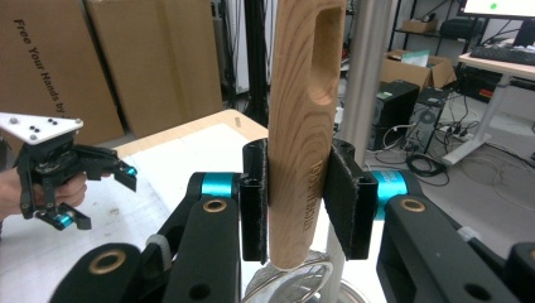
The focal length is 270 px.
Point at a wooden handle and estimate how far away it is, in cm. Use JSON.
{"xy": [309, 33], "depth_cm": 7.4}
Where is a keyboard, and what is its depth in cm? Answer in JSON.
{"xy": [496, 53], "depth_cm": 123.6}
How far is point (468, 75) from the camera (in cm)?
233.1
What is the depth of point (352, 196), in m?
0.078
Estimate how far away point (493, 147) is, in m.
1.726
